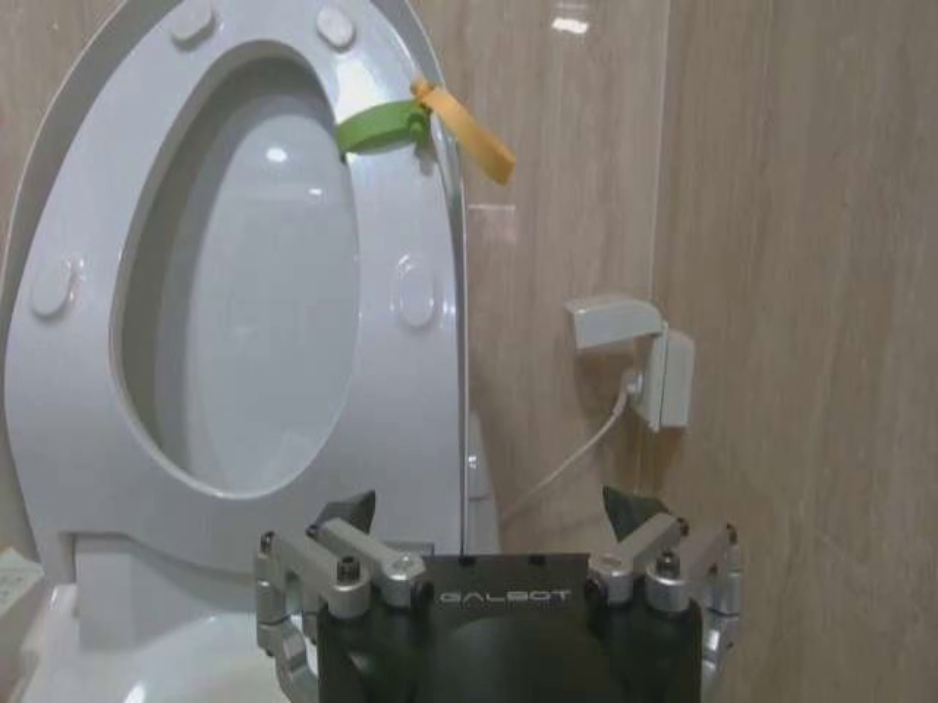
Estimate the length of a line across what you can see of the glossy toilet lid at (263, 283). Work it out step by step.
Physical size ≈ 35.2 cm
Endpoints: (18, 295), (456, 274)
Size in the image = √((456 - 18)² + (295 - 274)²) = 439 px
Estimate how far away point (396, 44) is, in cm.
42.6
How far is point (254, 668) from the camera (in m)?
0.416
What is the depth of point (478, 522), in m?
0.576
